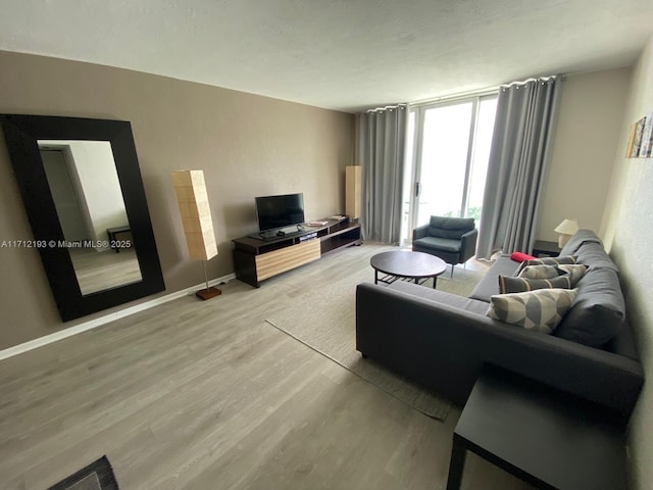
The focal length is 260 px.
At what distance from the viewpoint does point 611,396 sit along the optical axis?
106cm

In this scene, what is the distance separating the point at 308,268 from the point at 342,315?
1.42 metres

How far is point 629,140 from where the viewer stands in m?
2.38

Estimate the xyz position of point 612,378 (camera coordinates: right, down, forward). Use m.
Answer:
(1.14, 0.53, 1.04)

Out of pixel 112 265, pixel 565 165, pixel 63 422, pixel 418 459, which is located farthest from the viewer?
pixel 565 165

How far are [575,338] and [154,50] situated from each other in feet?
11.0

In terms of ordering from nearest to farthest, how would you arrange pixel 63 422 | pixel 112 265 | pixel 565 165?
pixel 63 422 → pixel 112 265 → pixel 565 165

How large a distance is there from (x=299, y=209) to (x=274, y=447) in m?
3.05

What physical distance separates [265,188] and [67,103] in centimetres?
213

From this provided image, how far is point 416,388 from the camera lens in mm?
1790

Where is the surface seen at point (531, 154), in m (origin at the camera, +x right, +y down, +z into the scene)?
(2.65, -1.17, 3.39)

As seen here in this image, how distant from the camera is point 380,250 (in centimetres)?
475

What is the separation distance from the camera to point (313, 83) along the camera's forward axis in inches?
122

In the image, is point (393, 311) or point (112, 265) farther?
point (112, 265)

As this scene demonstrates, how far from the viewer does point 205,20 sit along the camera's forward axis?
1.73 metres

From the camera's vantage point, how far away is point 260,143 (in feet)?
12.1

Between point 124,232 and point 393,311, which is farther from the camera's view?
point 124,232

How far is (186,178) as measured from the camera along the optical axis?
2.71m

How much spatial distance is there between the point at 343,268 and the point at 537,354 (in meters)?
2.85

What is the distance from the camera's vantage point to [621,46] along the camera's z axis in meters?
2.32

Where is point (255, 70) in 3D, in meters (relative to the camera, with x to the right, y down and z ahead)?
(-0.72, -1.76, 2.64)

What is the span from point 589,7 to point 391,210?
3.41 metres

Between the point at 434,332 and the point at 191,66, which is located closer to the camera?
the point at 434,332
